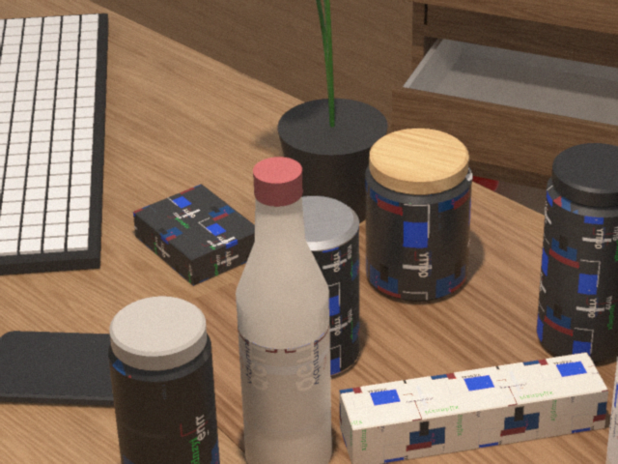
Q: The jar at pixel [163, 384] or the keyboard at pixel [52, 142], farther from camera?
A. the keyboard B. the jar
A: A
Q: What's the straight distance from the keyboard at pixel [52, 142] over to the jar at pixel [163, 384]?
A. 1.1m B. 0.5m C. 0.7m
A: B
Q: Estimate the camera's range to the box at pixel [195, 234].
A. 1.3m B. 2.0m
A: A
Q: Guess how far pixel [562, 5] is from the lens.
A. 4.2m B. 2.0m
A: B
Q: How much distance separates the camera from pixel [1, 7]?
A. 0.5m B. 1.7m C. 0.3m D. 0.9m
A: B
